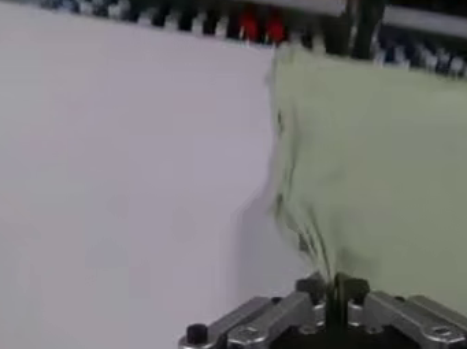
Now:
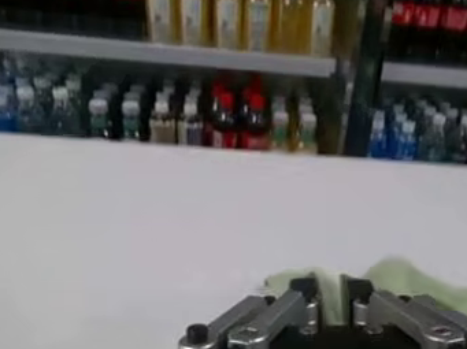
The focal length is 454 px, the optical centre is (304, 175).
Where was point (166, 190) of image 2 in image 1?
[221, 61]
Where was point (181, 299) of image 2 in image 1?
[234, 104]
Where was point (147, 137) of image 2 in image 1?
hidden
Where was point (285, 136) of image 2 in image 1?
hidden
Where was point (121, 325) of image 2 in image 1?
[206, 108]
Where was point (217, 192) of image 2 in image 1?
[251, 65]
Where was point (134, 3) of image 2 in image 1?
out of view
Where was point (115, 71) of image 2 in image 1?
out of view
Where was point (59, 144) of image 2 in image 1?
[154, 31]
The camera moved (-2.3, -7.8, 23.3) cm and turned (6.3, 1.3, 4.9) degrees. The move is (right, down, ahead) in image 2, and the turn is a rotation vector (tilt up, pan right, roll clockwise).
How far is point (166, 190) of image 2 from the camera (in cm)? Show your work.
Same point in image 1: (221, 61)
Lens distortion: small
Without the rotation = (221, 61) rotated by (-6.3, -1.3, -4.9) degrees = (205, 120)
Parallax in y = 120 - 190 = -70 px
Pixels from centre = 120 - 175 = -55 px
Depth = (focal length * move down - pixels from centre * move ahead) / parallax = (454 * (-7.8) - (-55) * 23.3) / (-70) = (-3541.2 - (-1281.5)) / (-70) = -2259.7 / (-70) = 32.3 cm
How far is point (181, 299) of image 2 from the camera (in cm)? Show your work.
Same point in image 1: (234, 104)
Lens distortion: small
Without the rotation = (234, 104) rotated by (-6.3, -1.3, -4.9) degrees = (221, 161)
Parallax in y = 161 - 299 = -138 px
Pixels from centre = 161 - 175 = -14 px
Depth = (focal length * move down - pixels from centre * move ahead) / parallax = (454 * (-7.8) - (-14) * 23.3) / (-138) = (-3541.2 - (-326.2)) / (-138) = -3215 / (-138) = 23.3 cm
